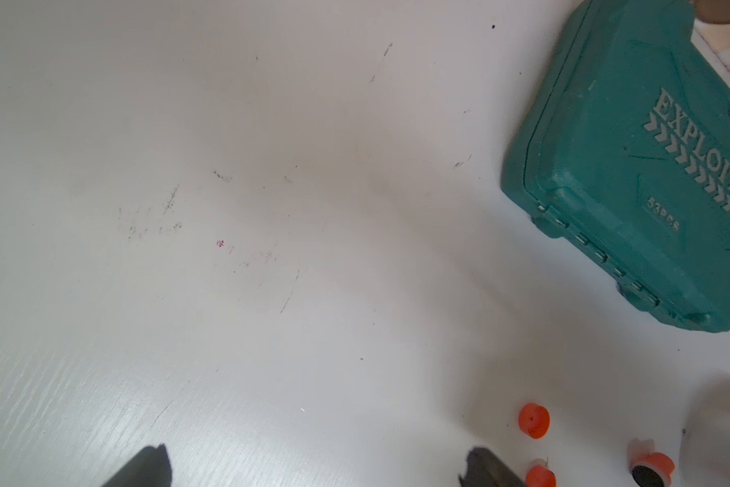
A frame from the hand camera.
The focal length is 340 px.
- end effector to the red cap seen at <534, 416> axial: 150 millimeters.
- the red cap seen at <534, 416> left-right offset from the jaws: 189 millimeters right.
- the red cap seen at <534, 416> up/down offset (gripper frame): 152 millimeters down.
